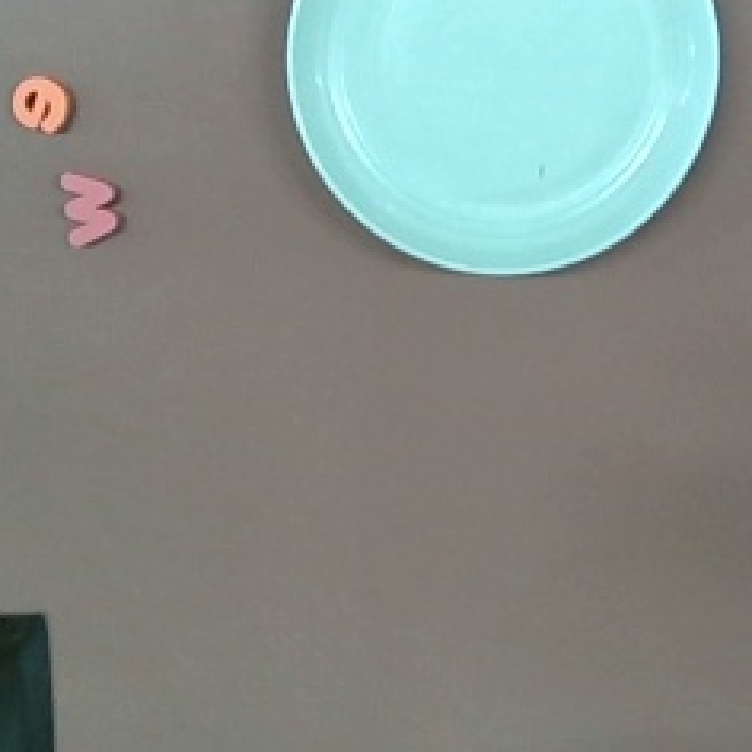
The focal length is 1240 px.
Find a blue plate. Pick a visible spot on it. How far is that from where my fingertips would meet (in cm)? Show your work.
Where the fingertips would meet: pixel (423, 651), depth: about 16.4 cm
Blue plate: pixel (501, 52), depth: about 58.7 cm
Forward = object depth - fingertip depth = 58.7 - 16.4 = 42.3 cm
Right of the fingertips: about 0.9 cm
Down from the fingertips: about -13.1 cm
Total distance = sqrt(forward^2 + right^2 + down^2) = sqrt(42.3^2 + 0.9^2 + (-13.1)^2) = 44.3 cm
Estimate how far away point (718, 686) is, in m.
0.64
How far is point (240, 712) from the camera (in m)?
0.64
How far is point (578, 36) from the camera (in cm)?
58.6
